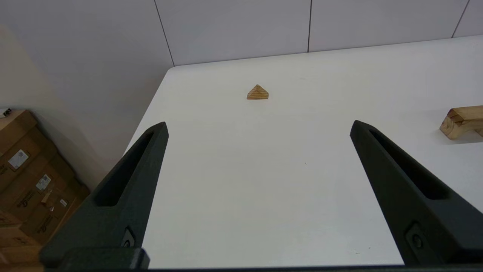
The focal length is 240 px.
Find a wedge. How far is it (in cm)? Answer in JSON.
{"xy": [258, 93], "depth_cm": 54.3}
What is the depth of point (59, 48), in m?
0.698
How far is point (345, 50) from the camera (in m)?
0.687
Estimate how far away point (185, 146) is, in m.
0.448
